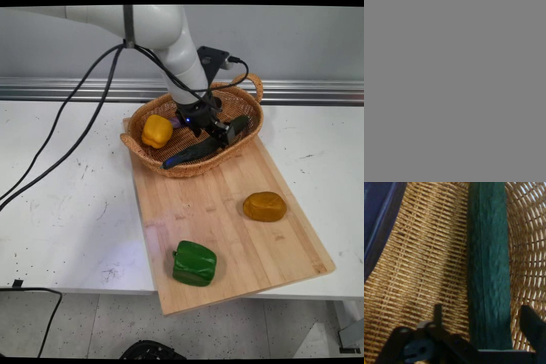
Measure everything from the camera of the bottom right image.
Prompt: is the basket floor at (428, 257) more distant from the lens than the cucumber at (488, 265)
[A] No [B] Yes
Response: B

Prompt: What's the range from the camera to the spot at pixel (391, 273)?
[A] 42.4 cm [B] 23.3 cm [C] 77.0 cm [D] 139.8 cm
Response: B

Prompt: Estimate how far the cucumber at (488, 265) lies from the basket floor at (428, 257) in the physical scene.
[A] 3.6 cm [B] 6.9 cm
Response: B

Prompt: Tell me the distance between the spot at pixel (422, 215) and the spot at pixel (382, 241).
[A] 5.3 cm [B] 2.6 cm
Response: A

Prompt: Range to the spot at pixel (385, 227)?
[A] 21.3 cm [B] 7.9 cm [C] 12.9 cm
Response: A

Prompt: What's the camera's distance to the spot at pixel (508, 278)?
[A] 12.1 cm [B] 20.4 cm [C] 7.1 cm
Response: B

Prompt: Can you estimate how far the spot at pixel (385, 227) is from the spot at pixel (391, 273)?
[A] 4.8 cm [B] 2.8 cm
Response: A

